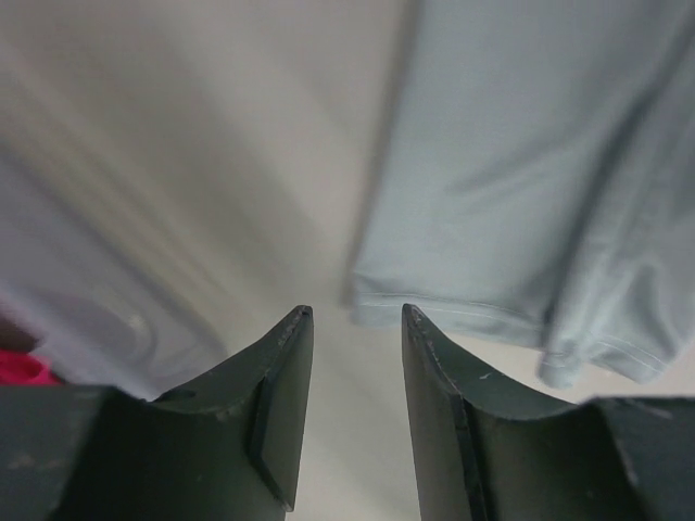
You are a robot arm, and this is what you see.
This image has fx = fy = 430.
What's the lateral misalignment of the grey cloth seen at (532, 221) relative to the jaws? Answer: That's 0.091m right.
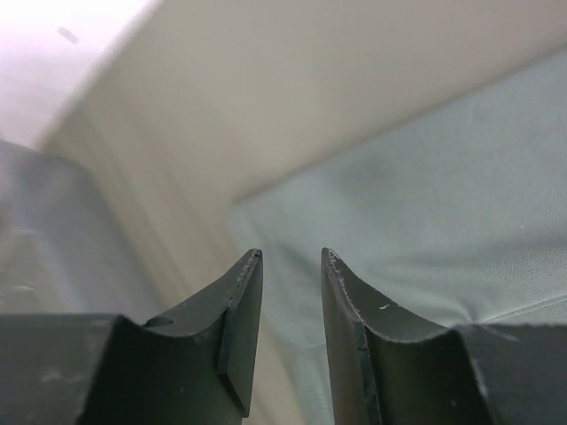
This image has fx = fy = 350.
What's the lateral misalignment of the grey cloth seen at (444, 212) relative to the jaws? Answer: That's 0.090m right.
